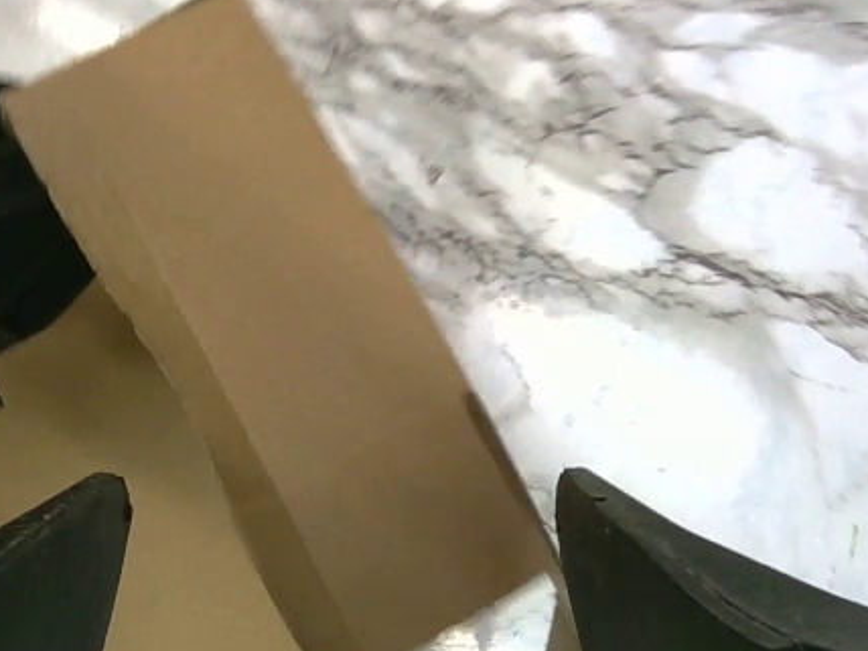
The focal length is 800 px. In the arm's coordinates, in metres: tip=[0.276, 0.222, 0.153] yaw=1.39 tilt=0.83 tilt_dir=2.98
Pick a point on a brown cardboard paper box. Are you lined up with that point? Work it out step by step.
Brown cardboard paper box: pixel (335, 512)
Spot straight below the gripper: (340, 481)
Offset right in the image ≈ -0.001 m
Offset up in the image ≈ -0.005 m
Image right, in the arm's axes = (cos(yaw), sin(yaw)) = (cos(1.39), sin(1.39)) = (0.180, 0.984)
Image up, in the arm's axes = (-sin(yaw), cos(yaw)) = (-0.984, 0.180)
Move = offset right · image right + offset up · image up = -0.001 · (0.180, 0.984) + (-0.005) · (-0.984, 0.180) = (0.005, -0.002) m
Target = tip + move = (0.276, 0.222) + (0.005, -0.002) = (0.281, 0.220) m
Distance to move = √(0.005² + (-0.002)²) = 0.005 m
Lined up (within 0.02 m)? 0.005 < 0.02, so yes
